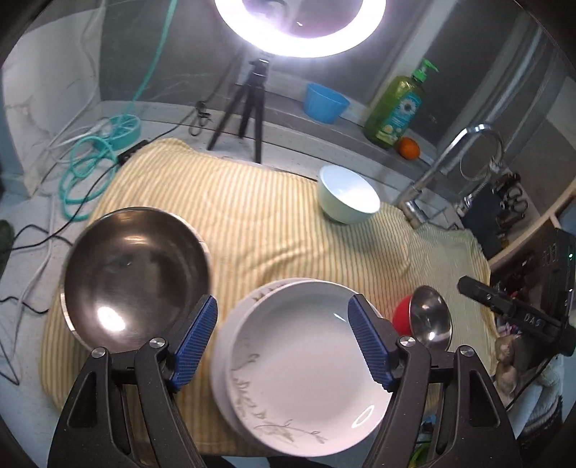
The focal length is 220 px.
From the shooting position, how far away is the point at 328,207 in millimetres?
316

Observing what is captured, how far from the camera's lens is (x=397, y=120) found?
42.3 cm

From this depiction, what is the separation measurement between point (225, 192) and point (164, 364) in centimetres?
27.4

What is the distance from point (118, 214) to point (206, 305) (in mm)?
141

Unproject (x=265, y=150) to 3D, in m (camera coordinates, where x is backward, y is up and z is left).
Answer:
(-0.456, 0.192, 0.040)

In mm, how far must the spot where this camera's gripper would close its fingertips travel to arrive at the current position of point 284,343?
100

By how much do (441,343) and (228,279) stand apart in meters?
0.308

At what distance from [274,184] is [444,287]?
40.0 centimetres

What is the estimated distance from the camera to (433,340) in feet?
0.807

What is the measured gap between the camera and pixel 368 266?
1.037ft

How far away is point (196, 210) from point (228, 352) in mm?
190

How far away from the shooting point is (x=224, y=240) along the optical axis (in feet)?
0.864

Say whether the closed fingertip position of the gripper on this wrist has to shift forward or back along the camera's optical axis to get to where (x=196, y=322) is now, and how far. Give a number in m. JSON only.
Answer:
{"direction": "back", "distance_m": 0.043}

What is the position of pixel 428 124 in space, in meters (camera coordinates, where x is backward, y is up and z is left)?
(-0.549, 0.381, -0.480)

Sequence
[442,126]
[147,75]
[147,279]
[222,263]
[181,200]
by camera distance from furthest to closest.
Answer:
[442,126], [147,75], [181,200], [222,263], [147,279]

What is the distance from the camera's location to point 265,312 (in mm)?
188

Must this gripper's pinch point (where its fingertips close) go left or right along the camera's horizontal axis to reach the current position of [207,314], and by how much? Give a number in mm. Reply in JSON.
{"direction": "left", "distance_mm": 37}

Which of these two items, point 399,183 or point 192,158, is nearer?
point 192,158

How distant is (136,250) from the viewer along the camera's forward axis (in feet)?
0.574

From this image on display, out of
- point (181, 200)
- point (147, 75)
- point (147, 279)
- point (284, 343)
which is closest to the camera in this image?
point (147, 279)

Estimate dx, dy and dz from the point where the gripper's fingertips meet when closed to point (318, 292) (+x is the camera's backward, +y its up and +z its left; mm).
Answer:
(-89, -20, -35)

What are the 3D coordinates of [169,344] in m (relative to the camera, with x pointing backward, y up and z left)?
(-0.071, -0.042, 0.045)

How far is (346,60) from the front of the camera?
406 mm

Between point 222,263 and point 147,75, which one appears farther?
point 147,75

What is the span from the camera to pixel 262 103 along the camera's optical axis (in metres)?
0.329

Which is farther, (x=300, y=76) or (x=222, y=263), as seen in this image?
(x=300, y=76)

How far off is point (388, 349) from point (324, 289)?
0.151 metres
